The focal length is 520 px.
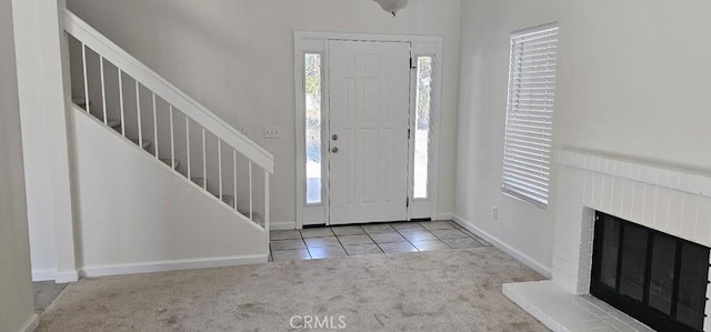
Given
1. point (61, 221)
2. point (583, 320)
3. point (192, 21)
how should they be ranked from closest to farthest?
point (583, 320) → point (61, 221) → point (192, 21)

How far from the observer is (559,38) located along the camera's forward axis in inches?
146

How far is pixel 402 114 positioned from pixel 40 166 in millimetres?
3256

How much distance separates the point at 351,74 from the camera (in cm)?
519

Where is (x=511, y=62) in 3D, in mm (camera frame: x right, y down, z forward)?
(1305, -864, 4348)

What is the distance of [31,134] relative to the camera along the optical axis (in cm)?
360

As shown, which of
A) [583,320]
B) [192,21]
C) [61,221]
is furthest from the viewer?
[192,21]

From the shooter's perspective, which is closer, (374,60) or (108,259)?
(108,259)

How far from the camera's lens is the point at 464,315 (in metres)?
3.22

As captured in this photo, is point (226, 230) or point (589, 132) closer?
point (589, 132)

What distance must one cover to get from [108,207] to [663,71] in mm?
3697

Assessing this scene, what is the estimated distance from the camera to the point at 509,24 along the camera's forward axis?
436 centimetres

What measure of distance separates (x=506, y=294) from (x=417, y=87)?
2556mm

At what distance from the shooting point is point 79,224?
12.3 feet

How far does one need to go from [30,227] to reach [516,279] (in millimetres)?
3529

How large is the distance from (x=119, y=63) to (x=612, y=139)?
3.38 metres

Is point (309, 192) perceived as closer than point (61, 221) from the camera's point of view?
No

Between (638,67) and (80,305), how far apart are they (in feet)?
12.2

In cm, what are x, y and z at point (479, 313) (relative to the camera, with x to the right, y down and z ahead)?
(77, 92, 325)

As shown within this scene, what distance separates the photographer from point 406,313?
3.24 metres

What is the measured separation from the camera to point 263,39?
16.1ft

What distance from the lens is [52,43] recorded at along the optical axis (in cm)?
349

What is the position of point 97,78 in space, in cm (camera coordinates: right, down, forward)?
(-228, -77, 459)
